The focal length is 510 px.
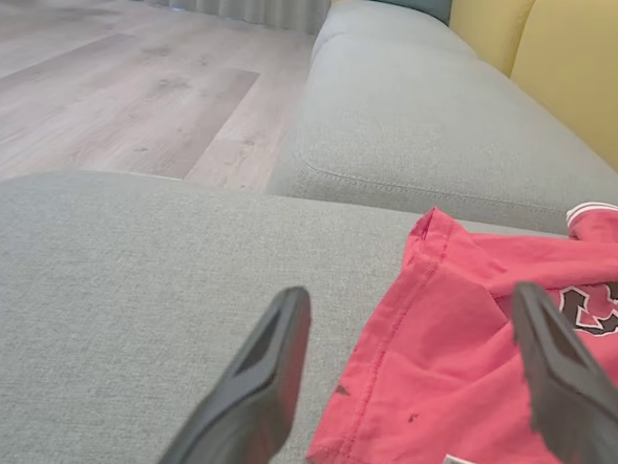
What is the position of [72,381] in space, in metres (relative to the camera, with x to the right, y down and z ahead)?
(-0.112, 0.072, 0.265)

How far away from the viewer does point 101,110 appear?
1714mm

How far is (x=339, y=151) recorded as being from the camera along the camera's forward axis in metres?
0.69

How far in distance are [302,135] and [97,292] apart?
0.47m

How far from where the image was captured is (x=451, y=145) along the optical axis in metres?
0.72

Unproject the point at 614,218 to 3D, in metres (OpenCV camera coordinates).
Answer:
(0.274, -0.013, 0.422)

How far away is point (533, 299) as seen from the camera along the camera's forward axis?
0.09 m

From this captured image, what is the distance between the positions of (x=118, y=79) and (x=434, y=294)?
1970 mm

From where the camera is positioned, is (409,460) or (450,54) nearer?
(409,460)

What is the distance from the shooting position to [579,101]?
105.2cm

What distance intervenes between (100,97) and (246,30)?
67.65 inches

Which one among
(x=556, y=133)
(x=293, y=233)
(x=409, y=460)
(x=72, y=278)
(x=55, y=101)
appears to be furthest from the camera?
(x=55, y=101)

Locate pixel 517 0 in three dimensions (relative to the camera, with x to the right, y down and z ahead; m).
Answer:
(0.667, -0.751, 1.584)

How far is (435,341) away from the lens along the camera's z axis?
28.1 cm

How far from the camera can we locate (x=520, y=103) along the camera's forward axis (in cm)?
104.0

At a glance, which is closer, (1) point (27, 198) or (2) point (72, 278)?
(2) point (72, 278)

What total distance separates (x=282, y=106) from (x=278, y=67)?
0.64 metres

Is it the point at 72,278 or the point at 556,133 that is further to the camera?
the point at 556,133

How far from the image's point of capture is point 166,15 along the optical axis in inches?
131.74

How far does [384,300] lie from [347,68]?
0.87 metres

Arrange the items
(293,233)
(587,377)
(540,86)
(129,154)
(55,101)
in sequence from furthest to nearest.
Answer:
(55,101), (129,154), (540,86), (293,233), (587,377)

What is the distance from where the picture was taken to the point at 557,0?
1273mm

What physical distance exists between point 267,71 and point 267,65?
13.3 centimetres
